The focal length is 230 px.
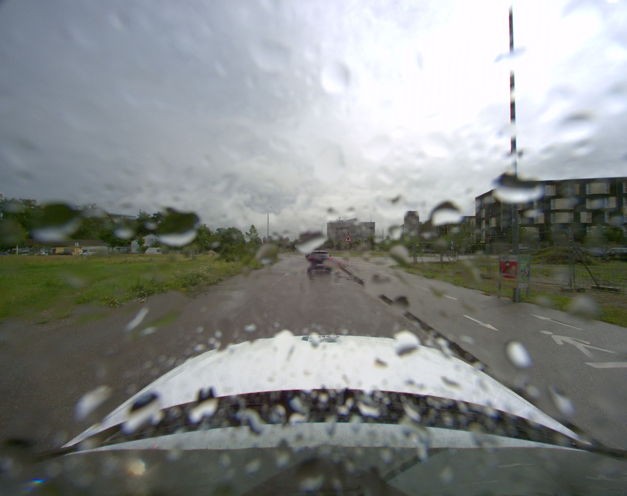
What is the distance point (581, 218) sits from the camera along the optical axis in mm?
50001

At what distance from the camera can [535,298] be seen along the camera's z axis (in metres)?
6.38

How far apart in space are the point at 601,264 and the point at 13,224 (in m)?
117

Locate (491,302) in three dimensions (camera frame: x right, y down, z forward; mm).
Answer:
(4555, 1449, 6148)

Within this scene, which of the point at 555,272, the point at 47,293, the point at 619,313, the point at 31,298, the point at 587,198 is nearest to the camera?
the point at 619,313

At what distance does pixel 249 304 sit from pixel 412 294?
197 inches

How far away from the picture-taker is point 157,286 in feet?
26.6

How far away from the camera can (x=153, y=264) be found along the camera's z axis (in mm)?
22963

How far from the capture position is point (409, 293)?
7.64 metres

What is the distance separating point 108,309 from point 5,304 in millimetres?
2259

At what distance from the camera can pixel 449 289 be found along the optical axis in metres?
8.13

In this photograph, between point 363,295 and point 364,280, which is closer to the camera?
point 363,295

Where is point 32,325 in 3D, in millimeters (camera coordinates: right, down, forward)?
(-6239, 1696, 5121)

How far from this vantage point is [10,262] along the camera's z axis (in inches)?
644

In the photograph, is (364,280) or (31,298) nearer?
(31,298)

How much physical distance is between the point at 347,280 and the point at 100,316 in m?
9.42

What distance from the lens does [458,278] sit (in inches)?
418

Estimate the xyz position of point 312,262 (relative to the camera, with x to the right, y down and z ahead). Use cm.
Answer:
(-39, 102, 1577)

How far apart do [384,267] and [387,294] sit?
37.6 feet

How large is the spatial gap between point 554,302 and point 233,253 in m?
28.0

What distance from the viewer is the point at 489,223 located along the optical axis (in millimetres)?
61092

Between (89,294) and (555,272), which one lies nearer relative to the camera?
(89,294)

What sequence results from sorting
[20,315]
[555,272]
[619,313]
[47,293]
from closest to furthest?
[619,313]
[20,315]
[47,293]
[555,272]
